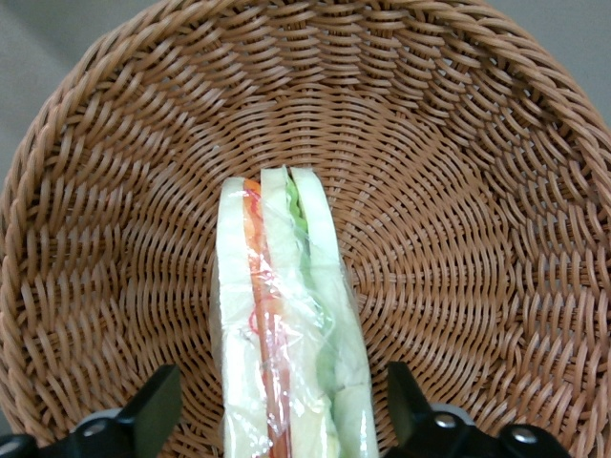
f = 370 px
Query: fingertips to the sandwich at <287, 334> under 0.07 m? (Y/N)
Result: Y.
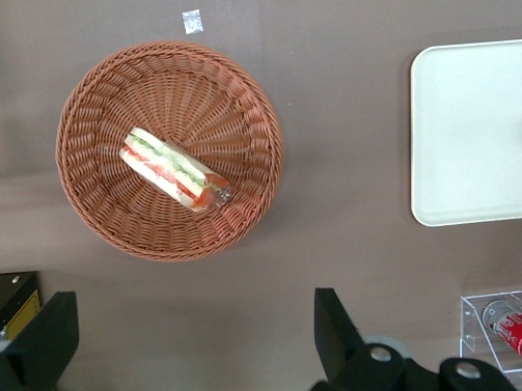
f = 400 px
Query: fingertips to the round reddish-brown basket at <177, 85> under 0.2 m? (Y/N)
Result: N.
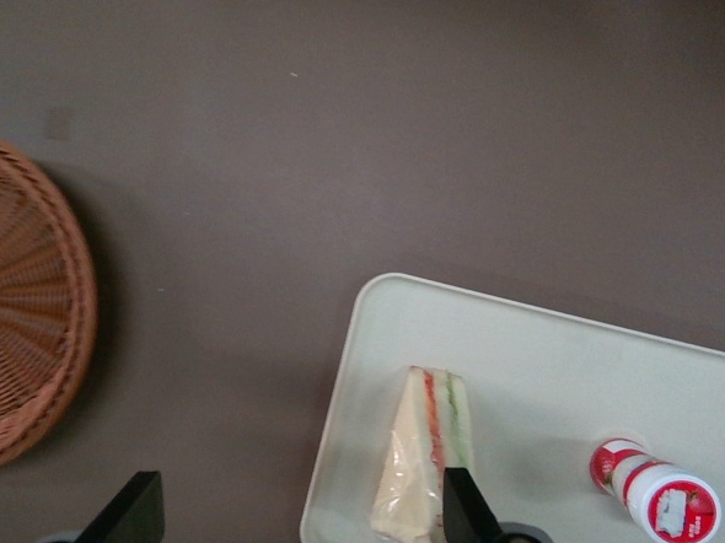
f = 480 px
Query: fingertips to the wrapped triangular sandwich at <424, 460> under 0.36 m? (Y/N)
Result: Y.
